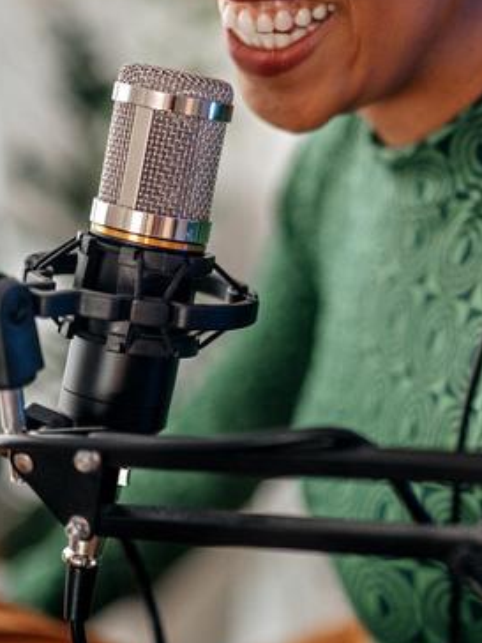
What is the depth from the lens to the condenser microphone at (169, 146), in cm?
59.5
